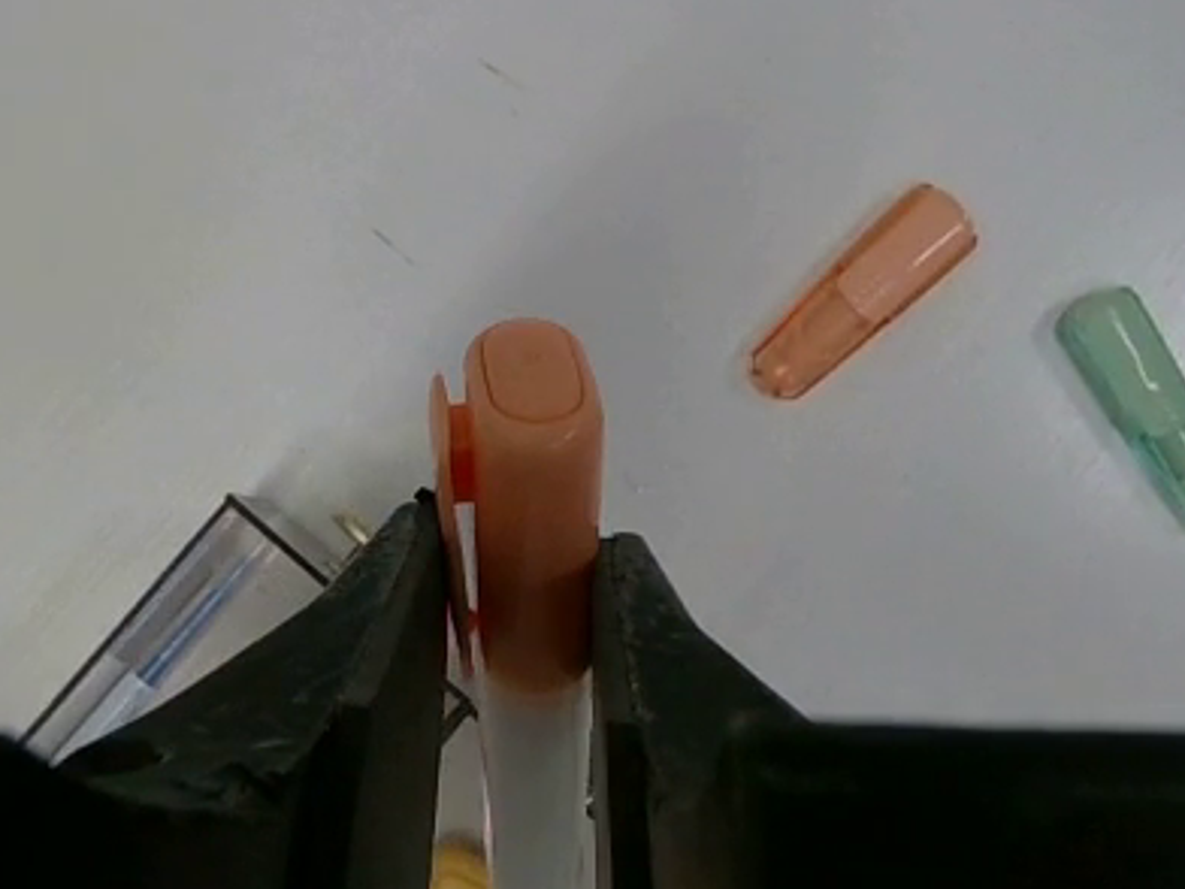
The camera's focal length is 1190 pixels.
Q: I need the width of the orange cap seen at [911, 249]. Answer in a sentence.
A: The estimated width of the orange cap seen at [911, 249] is 0.9 in.
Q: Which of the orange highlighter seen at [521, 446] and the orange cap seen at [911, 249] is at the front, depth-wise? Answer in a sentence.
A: Weighing the orange highlighter seen at [521, 446] against the orange cap seen at [911, 249] for camera distance, the nearer is the orange highlighter.
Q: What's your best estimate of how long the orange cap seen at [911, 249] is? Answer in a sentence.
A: Judging from the image, the orange cap seen at [911, 249] is about 3.4 in long.
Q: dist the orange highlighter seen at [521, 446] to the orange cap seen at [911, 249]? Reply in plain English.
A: Straight-line distance, the orange highlighter seen at [521, 446] to the orange cap seen at [911, 249]: 10.9 in.
